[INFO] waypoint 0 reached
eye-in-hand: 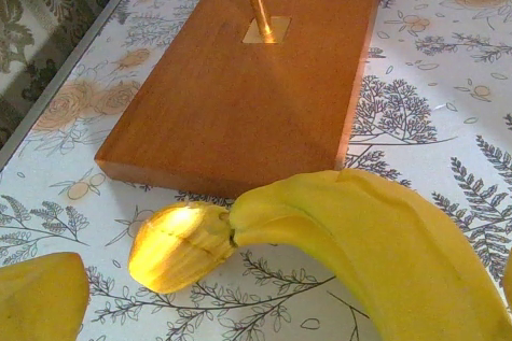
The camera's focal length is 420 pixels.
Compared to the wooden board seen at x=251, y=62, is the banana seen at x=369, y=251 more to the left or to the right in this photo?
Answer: right
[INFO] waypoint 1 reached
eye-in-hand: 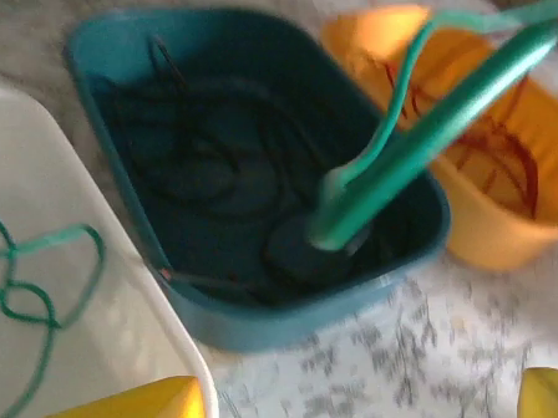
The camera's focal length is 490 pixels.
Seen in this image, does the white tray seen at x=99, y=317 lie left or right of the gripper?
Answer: left
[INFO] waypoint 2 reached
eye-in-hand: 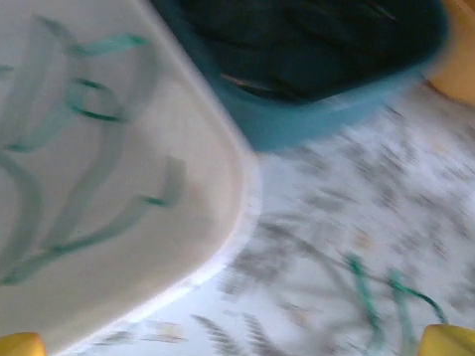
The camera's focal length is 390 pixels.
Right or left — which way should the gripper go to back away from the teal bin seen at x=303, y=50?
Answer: left
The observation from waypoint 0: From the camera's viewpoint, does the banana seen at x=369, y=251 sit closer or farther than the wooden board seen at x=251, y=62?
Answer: closer
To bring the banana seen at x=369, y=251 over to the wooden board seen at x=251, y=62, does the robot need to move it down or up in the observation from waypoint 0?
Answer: up
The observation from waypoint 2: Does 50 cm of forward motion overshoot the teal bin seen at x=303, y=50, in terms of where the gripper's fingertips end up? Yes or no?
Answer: yes
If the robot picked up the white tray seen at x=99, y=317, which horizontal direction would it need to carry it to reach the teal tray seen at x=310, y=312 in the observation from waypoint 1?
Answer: right
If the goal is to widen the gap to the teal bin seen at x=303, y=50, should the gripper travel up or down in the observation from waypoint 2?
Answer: down
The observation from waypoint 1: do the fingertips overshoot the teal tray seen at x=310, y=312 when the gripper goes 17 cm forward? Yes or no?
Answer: yes
